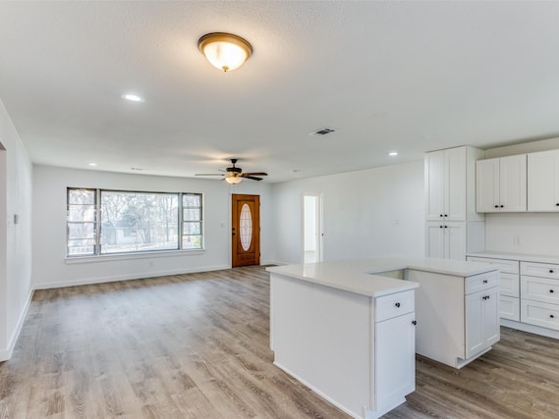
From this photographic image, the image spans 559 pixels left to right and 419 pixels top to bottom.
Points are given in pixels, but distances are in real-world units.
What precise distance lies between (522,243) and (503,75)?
3.04 m

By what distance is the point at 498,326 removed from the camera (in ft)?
10.4

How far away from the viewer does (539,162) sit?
3.85 meters

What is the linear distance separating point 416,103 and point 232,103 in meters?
1.64

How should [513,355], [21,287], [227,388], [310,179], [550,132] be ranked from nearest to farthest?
1. [227,388]
2. [513,355]
3. [550,132]
4. [21,287]
5. [310,179]

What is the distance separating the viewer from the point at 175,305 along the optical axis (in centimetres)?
508

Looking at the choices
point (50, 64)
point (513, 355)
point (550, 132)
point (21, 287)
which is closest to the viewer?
point (50, 64)

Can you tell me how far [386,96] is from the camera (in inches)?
104

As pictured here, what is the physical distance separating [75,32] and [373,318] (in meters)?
2.46

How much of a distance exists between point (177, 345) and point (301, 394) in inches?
65.4

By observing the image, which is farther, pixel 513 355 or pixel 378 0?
pixel 513 355

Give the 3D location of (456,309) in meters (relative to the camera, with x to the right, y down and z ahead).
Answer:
(1.60, 0.90, 2.79)

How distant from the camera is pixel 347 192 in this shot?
23.4 ft

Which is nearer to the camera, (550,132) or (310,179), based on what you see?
(550,132)

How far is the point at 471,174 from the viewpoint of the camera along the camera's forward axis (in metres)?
4.40

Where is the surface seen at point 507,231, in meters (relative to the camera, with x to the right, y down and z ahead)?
(3.25, 0.31, 4.39)

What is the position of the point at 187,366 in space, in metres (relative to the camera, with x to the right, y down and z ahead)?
(-0.87, 1.49, 3.02)

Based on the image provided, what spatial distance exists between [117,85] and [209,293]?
417cm

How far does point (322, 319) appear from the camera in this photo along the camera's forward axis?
2448 mm

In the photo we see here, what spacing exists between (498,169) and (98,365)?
17.3ft

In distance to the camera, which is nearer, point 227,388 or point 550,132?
point 227,388

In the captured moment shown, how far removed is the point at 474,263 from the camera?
3.23 meters

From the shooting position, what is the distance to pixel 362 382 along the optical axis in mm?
2136
